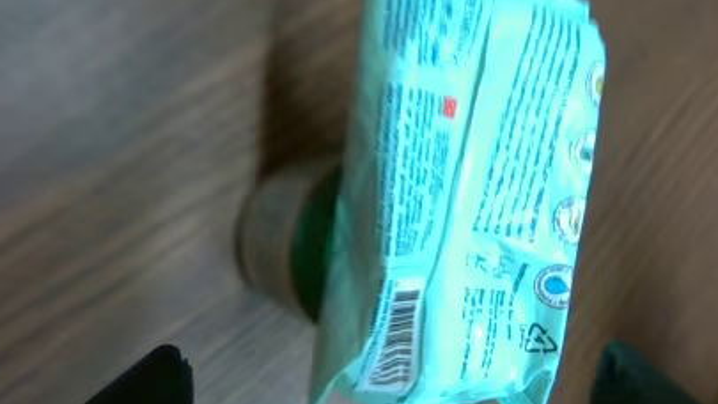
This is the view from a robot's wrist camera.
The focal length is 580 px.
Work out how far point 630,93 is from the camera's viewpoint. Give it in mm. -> 334
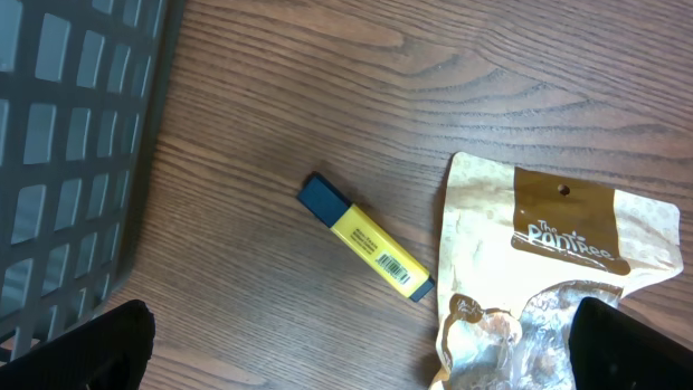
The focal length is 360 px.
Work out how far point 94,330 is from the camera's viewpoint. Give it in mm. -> 74
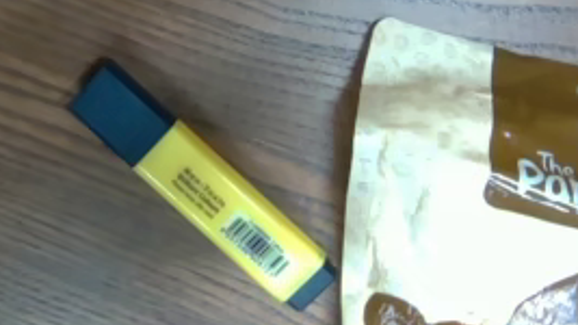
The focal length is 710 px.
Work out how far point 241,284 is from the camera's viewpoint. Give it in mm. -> 280
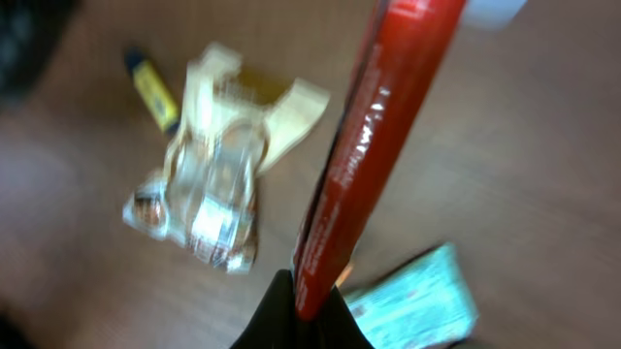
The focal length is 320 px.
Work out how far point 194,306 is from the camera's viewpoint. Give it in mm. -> 358
